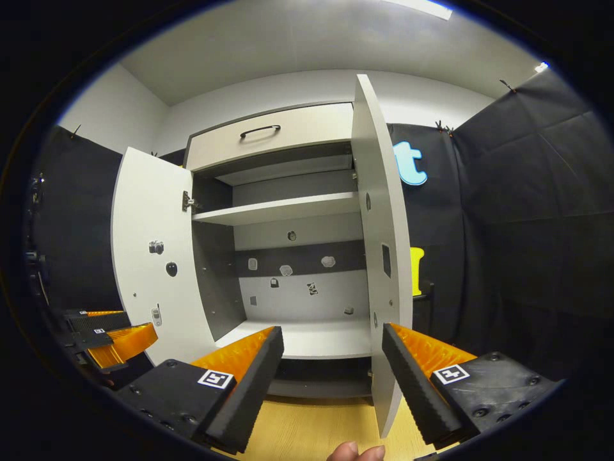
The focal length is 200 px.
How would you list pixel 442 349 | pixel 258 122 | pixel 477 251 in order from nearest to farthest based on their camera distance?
pixel 442 349 < pixel 258 122 < pixel 477 251

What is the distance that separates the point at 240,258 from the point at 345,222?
1.394 ft

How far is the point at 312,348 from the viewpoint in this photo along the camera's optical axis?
45.5 centimetres

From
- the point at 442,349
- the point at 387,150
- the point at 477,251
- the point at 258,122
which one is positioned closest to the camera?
the point at 442,349

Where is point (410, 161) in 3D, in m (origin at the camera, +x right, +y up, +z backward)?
(0.445, 0.360, -0.712)

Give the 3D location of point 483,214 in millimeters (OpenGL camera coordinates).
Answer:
(736, 101, -546)

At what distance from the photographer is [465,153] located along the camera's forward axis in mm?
579

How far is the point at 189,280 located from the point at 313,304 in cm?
45.3

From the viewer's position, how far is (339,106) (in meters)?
0.394

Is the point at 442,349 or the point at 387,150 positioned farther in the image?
the point at 387,150

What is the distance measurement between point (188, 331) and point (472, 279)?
42.48 inches

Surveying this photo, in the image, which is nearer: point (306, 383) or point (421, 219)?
point (306, 383)

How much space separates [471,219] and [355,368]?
0.847 meters

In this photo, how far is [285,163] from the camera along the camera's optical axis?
55.2 centimetres

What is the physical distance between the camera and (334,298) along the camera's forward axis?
0.668 metres

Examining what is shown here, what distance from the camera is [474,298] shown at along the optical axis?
55.3cm

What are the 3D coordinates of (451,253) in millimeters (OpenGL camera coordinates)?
(643, -102, -677)

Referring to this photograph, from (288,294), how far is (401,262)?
0.589 meters

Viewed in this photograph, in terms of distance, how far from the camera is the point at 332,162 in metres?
0.575

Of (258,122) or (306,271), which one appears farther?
(306,271)

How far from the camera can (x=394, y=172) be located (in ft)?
0.580

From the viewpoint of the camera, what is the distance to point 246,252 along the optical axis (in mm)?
712

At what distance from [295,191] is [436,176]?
630 millimetres
